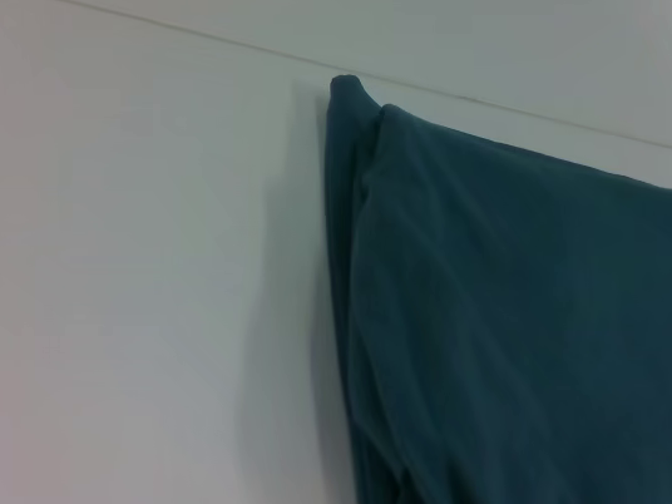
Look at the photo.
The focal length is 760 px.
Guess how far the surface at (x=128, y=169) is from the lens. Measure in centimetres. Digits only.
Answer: 26.9
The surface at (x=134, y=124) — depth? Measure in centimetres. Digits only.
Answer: 28.5
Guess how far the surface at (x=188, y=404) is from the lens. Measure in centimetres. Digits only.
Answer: 22.0
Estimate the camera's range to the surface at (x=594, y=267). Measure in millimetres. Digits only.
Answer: 328
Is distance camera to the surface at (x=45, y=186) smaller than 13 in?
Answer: yep
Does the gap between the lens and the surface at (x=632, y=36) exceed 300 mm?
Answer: yep
